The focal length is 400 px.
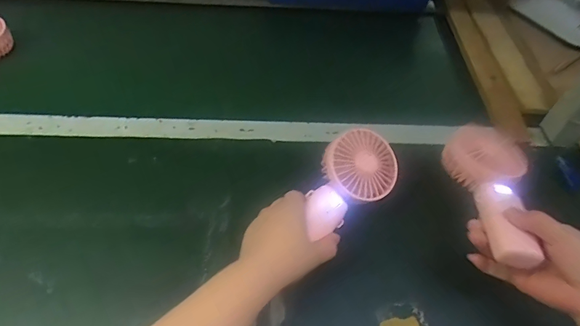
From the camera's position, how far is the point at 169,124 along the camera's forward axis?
601mm

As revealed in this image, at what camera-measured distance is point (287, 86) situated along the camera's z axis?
990mm

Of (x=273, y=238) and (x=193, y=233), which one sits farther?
(x=193, y=233)

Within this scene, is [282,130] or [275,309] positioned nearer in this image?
[275,309]

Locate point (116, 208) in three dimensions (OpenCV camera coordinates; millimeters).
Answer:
(-219, 58, 507)

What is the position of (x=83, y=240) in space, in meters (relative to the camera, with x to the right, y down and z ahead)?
(-0.245, 0.092, 0.477)

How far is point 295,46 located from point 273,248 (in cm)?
63.6

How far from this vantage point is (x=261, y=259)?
1.308 feet

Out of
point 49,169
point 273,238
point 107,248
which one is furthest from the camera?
point 49,169

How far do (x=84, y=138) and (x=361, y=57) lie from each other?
23.30 inches

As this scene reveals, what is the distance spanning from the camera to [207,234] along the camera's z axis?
1.547ft

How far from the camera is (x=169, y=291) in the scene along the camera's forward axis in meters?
0.44

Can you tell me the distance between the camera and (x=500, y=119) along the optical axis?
24.89 inches

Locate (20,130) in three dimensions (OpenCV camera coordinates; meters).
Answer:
(-0.387, -0.047, 0.576)

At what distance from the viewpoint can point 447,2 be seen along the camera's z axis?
839 millimetres

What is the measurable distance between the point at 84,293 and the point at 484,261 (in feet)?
1.39

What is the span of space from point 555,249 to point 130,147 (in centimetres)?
52.0

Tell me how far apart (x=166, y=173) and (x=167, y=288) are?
0.535 feet

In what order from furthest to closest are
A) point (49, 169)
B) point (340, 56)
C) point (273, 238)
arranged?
point (340, 56), point (49, 169), point (273, 238)

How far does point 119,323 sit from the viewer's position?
42.0 centimetres

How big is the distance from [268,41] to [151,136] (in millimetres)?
466

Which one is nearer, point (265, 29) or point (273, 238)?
point (273, 238)

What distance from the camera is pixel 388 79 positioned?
0.87 meters
